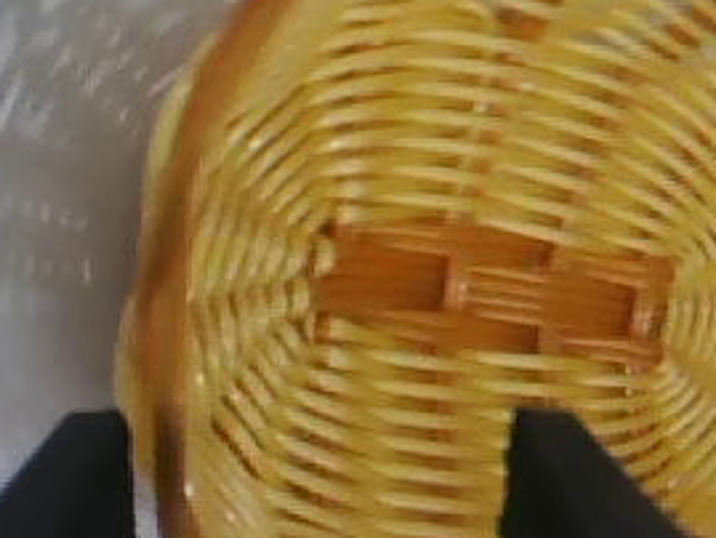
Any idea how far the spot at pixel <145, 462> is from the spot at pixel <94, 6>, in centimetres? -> 6.2 cm
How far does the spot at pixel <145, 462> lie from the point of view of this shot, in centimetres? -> 17.6 cm
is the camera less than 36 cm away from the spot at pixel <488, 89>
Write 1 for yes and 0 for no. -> 1
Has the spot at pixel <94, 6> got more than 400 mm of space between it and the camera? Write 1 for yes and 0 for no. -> 0
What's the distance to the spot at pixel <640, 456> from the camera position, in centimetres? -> 22.4 cm
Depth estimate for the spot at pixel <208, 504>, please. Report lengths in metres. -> 0.180 m
